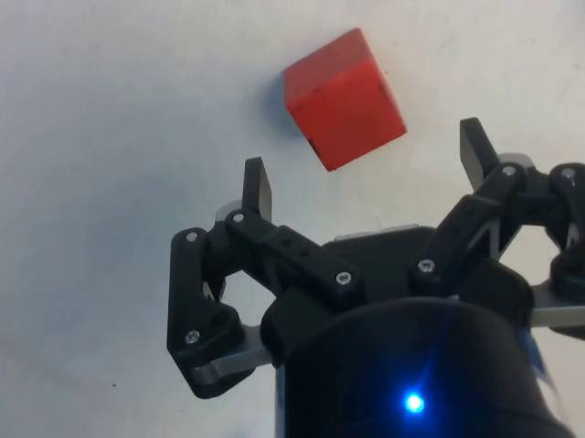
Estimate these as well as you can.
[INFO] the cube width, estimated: 5.1 cm
